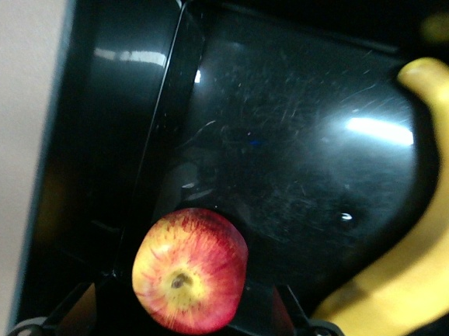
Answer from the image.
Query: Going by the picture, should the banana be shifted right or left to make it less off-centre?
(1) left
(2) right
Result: 1
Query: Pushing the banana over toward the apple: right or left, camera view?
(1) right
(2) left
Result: 2
